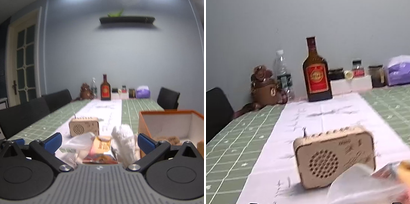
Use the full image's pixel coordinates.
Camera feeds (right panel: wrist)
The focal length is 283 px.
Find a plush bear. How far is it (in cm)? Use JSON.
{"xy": [265, 84], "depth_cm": 114.6}
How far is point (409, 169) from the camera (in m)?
0.31
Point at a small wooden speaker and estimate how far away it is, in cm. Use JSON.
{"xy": [335, 156], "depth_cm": 40.5}
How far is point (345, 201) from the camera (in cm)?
27.7
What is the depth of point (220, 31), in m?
1.16
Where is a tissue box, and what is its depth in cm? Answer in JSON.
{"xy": [402, 71], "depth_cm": 115.8}
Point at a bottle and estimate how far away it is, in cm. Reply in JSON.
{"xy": [317, 73], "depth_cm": 106.6}
